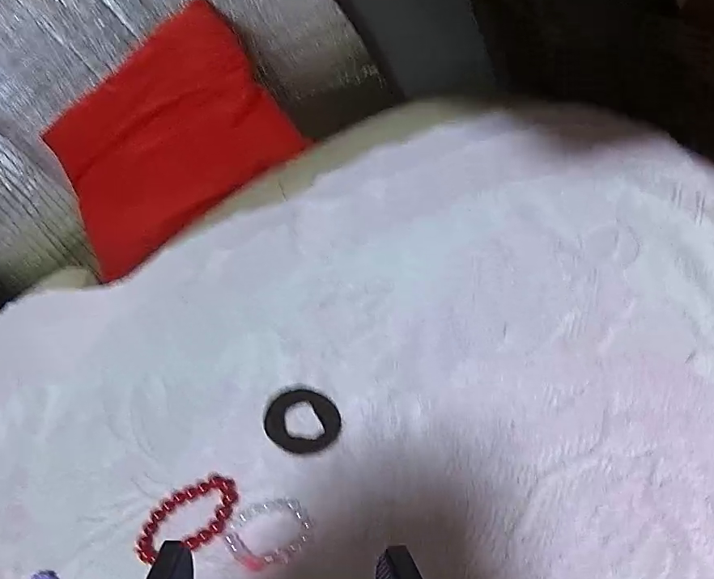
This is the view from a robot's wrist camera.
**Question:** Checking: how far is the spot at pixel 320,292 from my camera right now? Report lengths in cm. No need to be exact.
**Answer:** ~37 cm

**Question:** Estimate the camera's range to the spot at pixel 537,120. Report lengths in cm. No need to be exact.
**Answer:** ~43 cm

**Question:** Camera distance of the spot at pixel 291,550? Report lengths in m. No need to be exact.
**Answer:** ~0.22 m

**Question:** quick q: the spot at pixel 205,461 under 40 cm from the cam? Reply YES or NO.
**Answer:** YES

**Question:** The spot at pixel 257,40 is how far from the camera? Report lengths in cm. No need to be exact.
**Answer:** ~85 cm

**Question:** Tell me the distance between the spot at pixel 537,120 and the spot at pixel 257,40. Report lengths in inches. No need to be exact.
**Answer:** ~24 in

